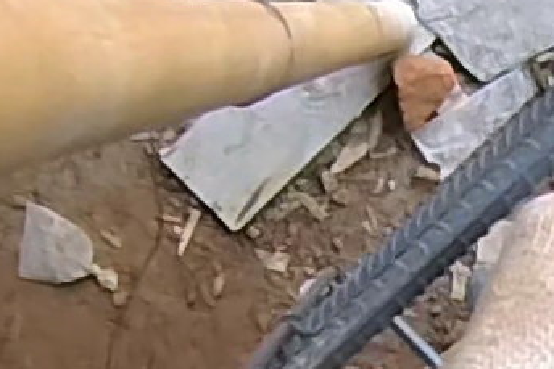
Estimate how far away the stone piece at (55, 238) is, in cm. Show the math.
Opposite edges: (40, 204), (40, 282)
Actual size ≈ 11.5 cm
Apparent size = 282 − 204 = 78 px
Focal length ≈ 970 px
Depth = focal length × actual size ÷ apparent size = 970 × 11.5 ÷ 78 = 143.0 cm
